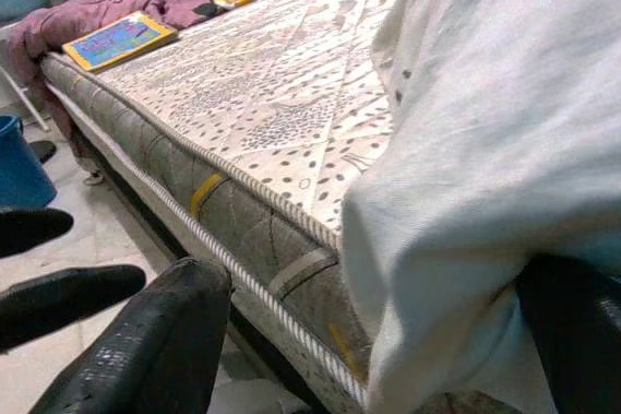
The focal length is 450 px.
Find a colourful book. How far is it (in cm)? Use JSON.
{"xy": [115, 40], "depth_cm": 87.1}
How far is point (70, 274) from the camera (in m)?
0.213
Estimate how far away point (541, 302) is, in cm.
8.8
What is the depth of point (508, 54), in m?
0.100
